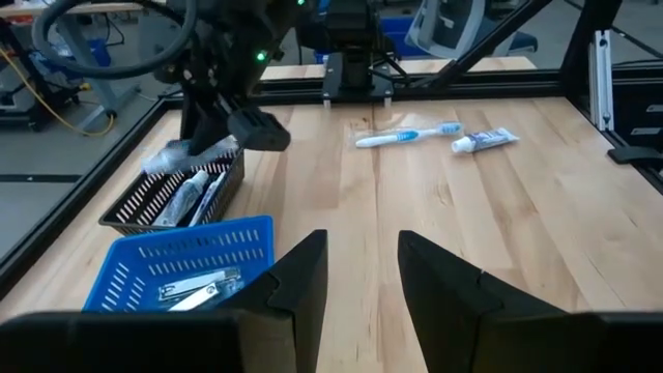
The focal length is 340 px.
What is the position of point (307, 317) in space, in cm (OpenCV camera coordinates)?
(-0.6, 2.8, 7.2)

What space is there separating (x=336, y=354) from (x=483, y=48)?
50.8cm

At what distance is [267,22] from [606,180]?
435mm

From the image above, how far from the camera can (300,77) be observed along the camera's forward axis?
2.224 feet

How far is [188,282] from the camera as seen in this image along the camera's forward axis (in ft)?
1.093

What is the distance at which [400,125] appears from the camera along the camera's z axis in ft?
1.742

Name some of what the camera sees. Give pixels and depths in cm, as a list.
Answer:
- black bin (172, 196): 43.6 cm

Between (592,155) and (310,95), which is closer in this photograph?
(592,155)

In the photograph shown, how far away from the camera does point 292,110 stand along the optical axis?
0.591m

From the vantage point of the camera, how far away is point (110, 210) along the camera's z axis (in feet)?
1.161

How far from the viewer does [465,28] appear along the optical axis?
149.9 centimetres

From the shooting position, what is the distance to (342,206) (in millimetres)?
408

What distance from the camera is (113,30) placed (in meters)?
3.561

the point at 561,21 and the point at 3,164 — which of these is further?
the point at 561,21

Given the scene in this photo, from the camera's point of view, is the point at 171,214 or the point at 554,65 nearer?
the point at 171,214

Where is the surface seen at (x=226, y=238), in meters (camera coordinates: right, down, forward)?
(-0.107, 0.049, 0.332)

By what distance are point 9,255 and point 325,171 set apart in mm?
370

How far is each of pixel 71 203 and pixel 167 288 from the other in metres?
0.216
